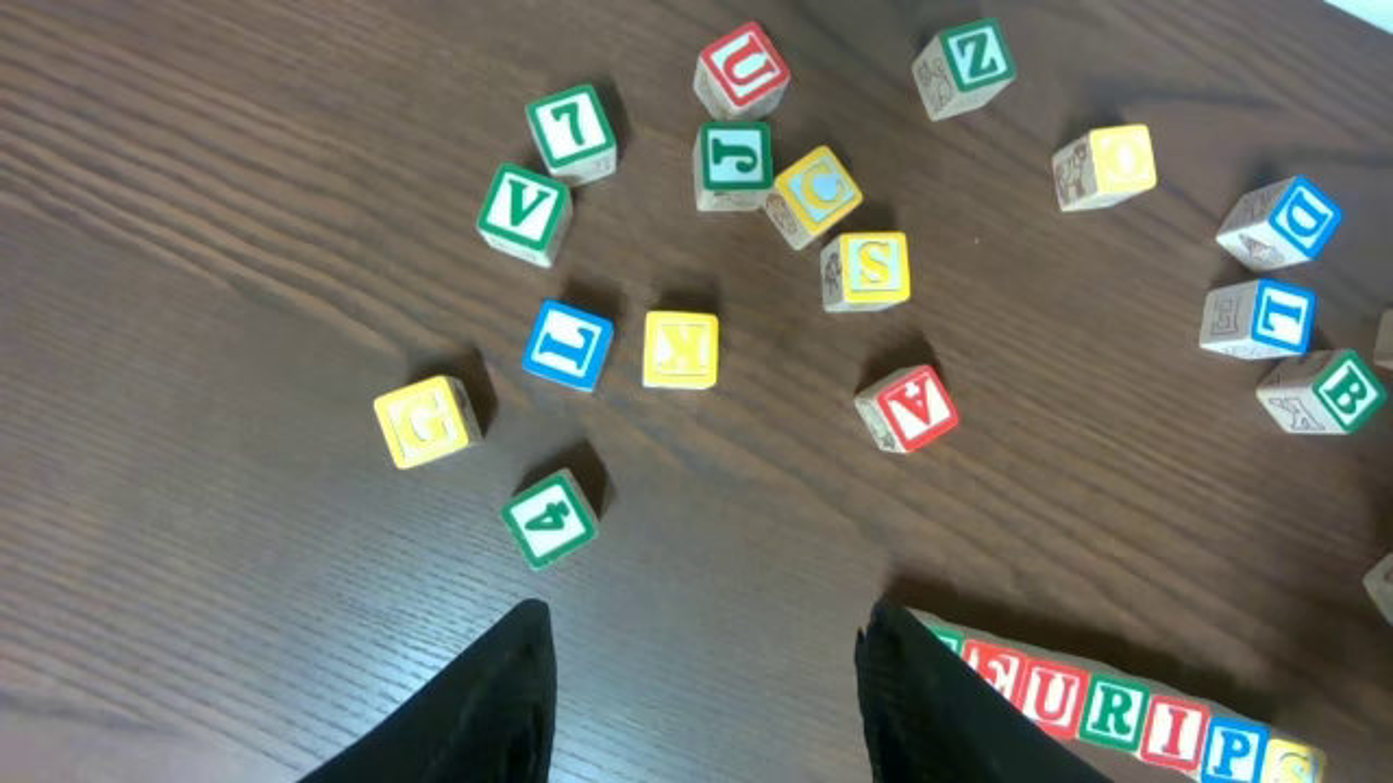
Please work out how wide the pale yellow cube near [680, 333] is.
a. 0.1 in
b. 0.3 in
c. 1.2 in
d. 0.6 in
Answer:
c. 1.2 in
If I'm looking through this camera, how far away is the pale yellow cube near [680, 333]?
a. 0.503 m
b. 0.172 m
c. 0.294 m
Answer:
c. 0.294 m
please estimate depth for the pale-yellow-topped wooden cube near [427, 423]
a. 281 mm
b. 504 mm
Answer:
a. 281 mm
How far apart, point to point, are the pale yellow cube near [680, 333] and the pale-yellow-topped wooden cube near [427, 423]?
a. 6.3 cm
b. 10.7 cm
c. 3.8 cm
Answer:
b. 10.7 cm
